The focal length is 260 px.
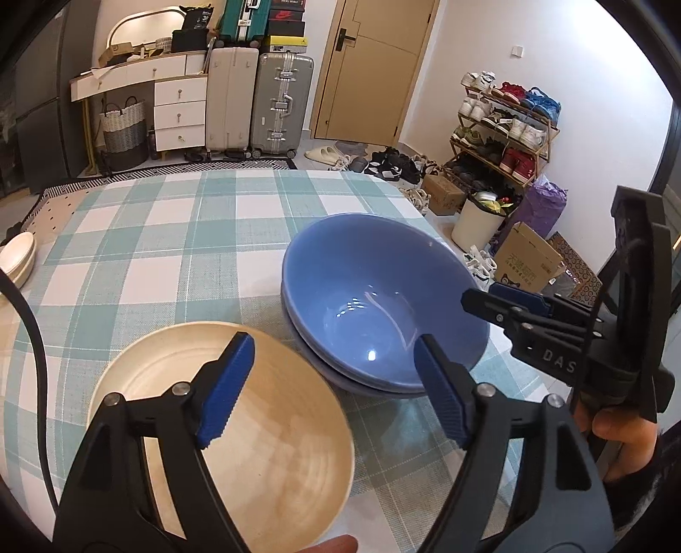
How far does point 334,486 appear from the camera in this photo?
0.166m

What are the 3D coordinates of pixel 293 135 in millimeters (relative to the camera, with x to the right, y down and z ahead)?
(-333, -1111, 2012)

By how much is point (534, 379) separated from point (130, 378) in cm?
57.6

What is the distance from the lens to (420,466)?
21.8 cm

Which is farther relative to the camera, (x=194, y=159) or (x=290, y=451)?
(x=194, y=159)

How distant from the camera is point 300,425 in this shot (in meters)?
0.226

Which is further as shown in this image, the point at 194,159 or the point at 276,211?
the point at 194,159

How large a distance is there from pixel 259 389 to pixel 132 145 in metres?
2.331

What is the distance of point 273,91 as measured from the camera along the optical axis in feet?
5.478

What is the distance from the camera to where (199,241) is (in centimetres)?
40.3

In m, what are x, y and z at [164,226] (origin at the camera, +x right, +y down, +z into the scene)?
(-0.314, -0.075, 0.411)

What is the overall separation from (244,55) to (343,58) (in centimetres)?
124.5

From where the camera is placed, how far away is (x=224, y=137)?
1813mm

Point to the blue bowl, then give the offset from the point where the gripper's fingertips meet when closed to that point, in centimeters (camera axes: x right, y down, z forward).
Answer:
(383, 306), offset (6.9, 1.9, 21.4)

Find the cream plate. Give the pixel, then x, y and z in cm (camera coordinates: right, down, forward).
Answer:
(256, 447), at (-7.5, 17.7, 20.2)

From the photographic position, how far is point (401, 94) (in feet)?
8.572

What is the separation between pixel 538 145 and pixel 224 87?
2.327m

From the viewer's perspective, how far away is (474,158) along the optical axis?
1.957 metres

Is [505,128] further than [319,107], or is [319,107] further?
[319,107]
